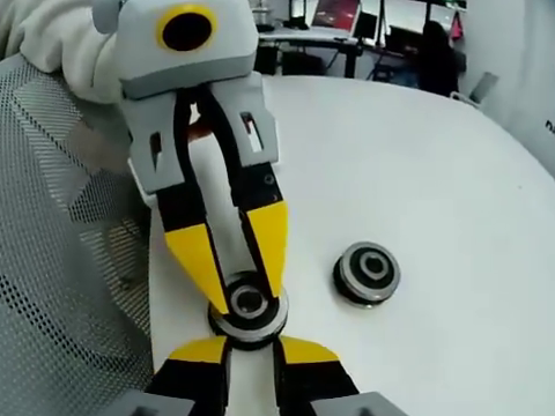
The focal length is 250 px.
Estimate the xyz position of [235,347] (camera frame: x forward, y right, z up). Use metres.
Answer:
(0.116, -0.022, -0.076)

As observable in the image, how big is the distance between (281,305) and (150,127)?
0.396ft

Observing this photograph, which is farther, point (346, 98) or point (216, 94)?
point (346, 98)

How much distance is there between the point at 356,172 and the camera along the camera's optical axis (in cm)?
25.1

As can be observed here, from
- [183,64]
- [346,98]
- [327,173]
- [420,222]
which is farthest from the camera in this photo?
[346,98]

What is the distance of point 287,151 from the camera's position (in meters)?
0.27

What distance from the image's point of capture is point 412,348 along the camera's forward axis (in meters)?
0.12

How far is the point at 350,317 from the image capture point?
13.8cm

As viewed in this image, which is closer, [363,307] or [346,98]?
[363,307]

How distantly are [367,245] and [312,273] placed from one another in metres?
0.04

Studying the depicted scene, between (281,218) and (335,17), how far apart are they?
723mm

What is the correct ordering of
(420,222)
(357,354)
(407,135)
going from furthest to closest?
(407,135), (420,222), (357,354)

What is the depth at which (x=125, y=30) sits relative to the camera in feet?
0.24

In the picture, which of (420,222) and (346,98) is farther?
(346,98)

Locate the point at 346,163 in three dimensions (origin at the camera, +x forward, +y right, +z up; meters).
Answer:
(0.264, 0.077, 0.050)

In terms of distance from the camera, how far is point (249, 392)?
0.10 metres

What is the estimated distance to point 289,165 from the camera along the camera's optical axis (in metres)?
0.25

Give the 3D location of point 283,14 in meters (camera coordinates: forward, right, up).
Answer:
(3.398, 0.216, 3.491)

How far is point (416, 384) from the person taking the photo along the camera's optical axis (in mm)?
102

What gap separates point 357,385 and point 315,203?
0.480 feet

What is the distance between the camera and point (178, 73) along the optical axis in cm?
10.5

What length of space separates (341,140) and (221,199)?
7.18 inches
